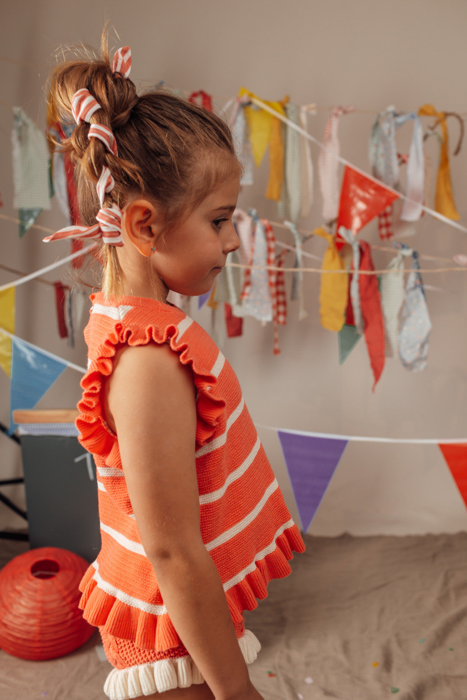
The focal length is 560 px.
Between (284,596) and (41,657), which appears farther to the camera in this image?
(284,596)

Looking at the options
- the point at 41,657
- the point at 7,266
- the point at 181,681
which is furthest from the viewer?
the point at 7,266

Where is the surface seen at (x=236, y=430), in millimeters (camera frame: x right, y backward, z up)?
(3, -597, -87)

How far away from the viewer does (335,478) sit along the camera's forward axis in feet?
7.30

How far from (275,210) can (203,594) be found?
1793 mm

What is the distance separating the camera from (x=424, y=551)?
2.07 m

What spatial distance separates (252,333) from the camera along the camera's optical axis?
218 cm

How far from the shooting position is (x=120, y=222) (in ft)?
1.75

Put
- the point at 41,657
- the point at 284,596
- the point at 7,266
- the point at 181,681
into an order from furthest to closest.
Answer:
the point at 7,266 → the point at 284,596 → the point at 41,657 → the point at 181,681

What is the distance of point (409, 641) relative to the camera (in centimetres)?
160

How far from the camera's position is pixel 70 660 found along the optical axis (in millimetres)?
1518

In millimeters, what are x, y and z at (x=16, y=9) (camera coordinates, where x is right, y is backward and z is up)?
(-795, -2035, 1246)

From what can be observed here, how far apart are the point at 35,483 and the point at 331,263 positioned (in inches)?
44.0

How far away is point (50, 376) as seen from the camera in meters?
1.60

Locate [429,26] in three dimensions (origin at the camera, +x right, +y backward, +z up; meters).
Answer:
(0.69, -1.97, 1.15)

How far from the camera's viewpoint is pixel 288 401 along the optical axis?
221 cm

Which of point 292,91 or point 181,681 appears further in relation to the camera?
point 292,91

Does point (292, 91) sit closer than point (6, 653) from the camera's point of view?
No

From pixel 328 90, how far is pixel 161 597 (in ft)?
6.42

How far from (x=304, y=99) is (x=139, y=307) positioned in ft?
5.83

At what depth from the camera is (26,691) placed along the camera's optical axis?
1.40 metres

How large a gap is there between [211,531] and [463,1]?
7.02 ft

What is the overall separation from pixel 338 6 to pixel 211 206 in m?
1.85
